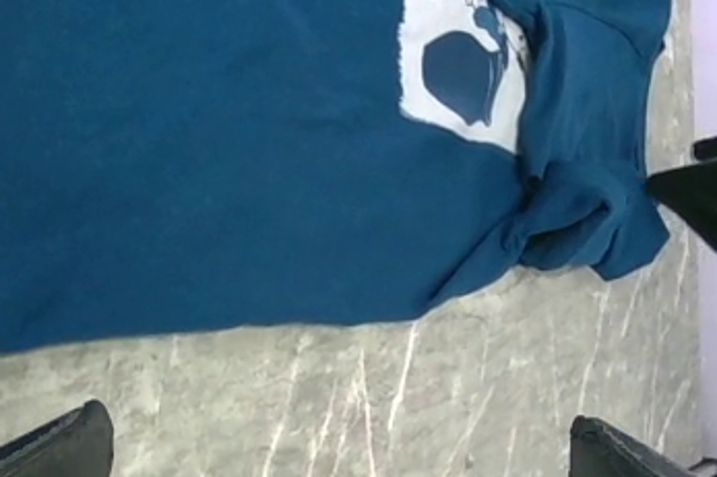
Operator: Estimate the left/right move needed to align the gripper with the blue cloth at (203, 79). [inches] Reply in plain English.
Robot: The horizontal offset in the image from the tool tip to the blue cloth is 2.6 inches to the left.
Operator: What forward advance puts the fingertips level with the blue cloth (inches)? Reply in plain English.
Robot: The along-axis distance from the fingertips to the blue cloth works out to 8.6 inches.
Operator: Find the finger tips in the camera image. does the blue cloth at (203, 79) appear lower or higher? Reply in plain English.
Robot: The blue cloth at (203, 79) is higher in the camera image.
